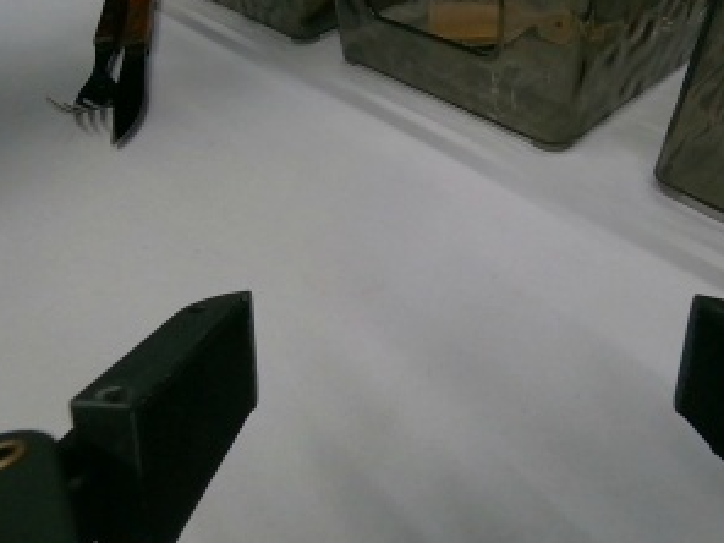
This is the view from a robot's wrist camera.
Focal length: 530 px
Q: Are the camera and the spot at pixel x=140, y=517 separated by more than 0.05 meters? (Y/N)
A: Y.
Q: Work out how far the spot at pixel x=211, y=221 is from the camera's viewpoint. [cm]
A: 22.0 centimeters from the camera.
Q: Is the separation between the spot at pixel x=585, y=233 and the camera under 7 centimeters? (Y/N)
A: N.
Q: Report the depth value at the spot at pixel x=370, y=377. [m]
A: That's 0.157 meters.
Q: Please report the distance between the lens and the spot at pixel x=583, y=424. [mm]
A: That's 136 millimeters.
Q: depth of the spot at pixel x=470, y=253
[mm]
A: Somewhere near 185 millimeters.
